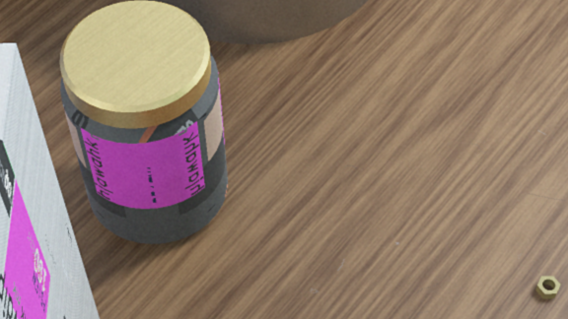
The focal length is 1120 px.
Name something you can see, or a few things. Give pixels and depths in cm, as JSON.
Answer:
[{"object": "jar", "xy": [145, 120], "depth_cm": 47.3}, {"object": "nut", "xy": [549, 282], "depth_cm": 53.4}]

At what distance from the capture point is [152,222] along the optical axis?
0.530 m

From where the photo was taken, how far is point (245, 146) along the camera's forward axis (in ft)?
1.929

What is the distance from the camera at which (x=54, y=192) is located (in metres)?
0.421

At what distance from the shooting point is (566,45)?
2.059ft

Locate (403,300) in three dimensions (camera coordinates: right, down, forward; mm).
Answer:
(57, 67, 532)

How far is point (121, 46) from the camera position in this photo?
0.487 m

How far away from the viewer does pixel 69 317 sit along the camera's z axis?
0.441 m

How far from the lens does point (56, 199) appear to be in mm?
424

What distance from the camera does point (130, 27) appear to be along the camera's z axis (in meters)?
0.494

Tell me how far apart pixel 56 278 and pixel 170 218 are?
11.7 centimetres

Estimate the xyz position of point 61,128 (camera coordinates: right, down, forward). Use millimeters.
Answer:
(-118, -17, 597)

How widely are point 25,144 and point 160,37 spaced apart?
0.130 metres

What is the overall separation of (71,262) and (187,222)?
0.097 metres
